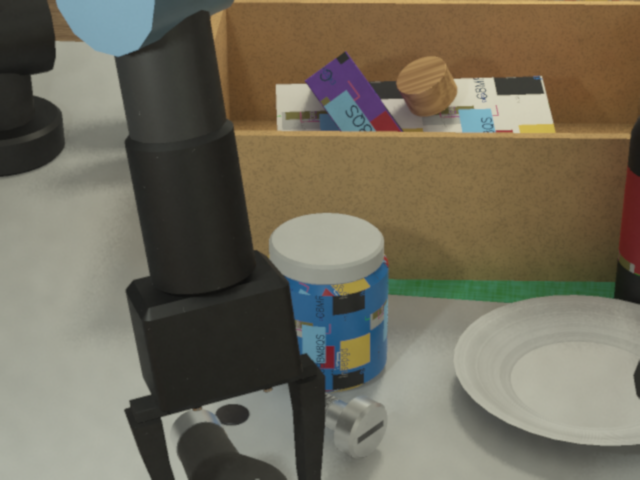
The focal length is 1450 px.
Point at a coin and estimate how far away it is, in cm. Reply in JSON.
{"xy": [232, 414], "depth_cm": 95.5}
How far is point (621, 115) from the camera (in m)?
1.354
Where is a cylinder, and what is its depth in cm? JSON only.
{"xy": [427, 86], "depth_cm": 117.1}
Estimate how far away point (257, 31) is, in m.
1.328
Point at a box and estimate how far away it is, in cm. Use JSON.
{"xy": [350, 98], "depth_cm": 111.7}
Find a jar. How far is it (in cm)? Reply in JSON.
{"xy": [336, 293], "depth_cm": 93.8}
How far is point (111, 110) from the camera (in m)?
1.404
